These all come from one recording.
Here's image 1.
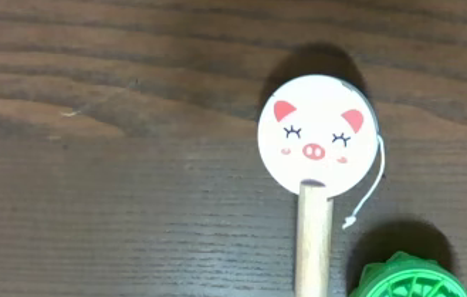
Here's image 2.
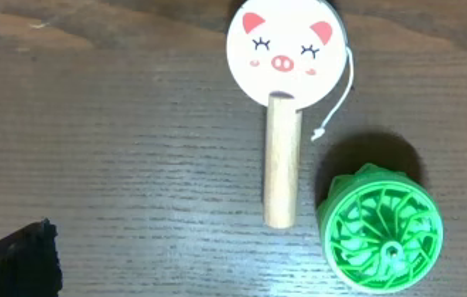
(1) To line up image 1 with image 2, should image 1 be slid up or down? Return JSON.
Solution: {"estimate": "up"}
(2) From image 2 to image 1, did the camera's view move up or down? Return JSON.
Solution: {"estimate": "up"}
